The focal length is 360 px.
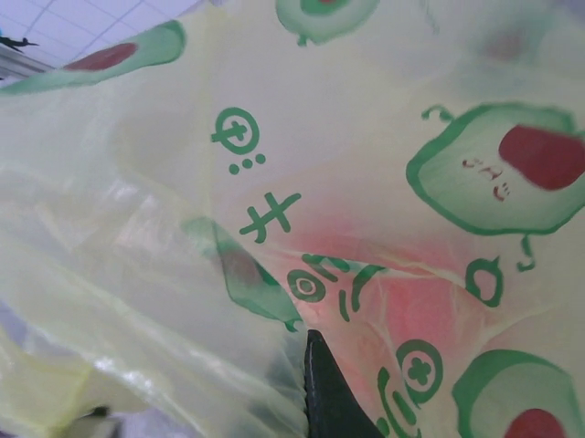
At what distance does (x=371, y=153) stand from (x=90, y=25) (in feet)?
2.017

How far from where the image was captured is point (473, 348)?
13.6cm

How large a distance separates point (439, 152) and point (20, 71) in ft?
2.673

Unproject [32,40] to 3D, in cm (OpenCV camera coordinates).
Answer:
(-46.1, -31.4, 61.9)

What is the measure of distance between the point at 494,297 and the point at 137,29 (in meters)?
0.640

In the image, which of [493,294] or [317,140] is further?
[317,140]

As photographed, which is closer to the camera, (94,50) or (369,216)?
(369,216)

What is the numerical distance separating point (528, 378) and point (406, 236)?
0.220 feet

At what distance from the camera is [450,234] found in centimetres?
14.8

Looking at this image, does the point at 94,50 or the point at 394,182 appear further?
the point at 94,50

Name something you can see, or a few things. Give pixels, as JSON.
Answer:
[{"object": "plastic bag", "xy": [137, 237]}]

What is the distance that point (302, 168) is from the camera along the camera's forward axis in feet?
0.539

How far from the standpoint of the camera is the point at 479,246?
145 mm

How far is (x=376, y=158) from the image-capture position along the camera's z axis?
162 millimetres

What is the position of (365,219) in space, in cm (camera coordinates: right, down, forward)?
(3.0, 0.0, 15.5)

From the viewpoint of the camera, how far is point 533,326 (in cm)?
13.5

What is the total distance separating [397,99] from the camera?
16.8cm

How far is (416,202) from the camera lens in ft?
0.505
